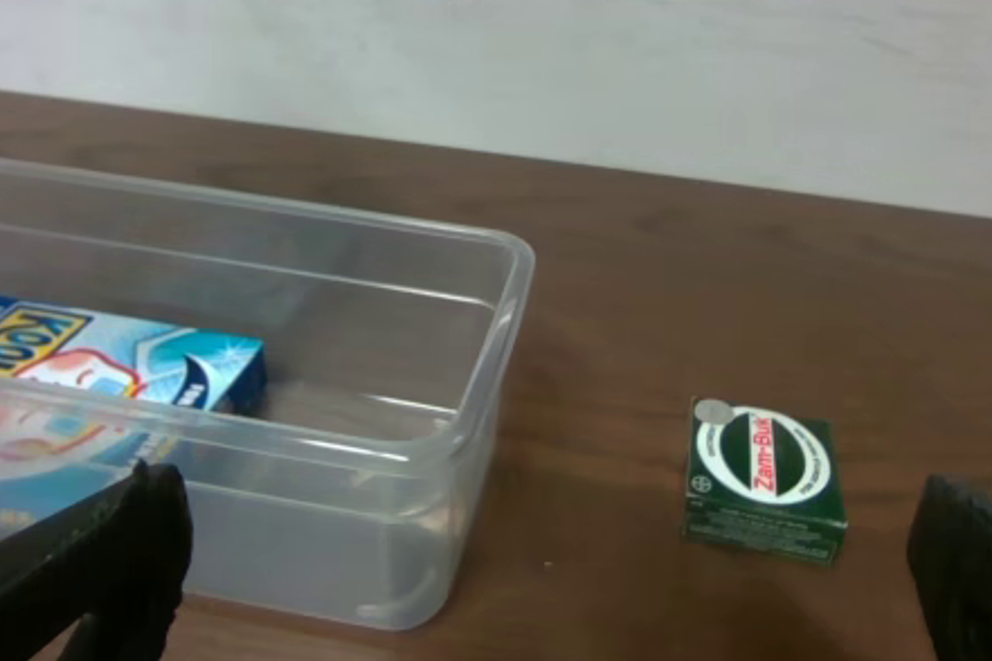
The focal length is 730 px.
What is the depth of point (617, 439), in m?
0.35
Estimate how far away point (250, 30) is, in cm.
59.6
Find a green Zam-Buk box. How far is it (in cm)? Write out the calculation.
Location: (763, 489)
Edges: (688, 466), (841, 495)
Apparent size = sqrt((841 - 688)^2 + (495 - 466)^2) = 156 px
True size: about 6.1 cm
Distance from the camera = focal length * true size / apparent size = 730 * 6.1 / 156 = 28.5 cm
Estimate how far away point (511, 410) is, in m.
0.36
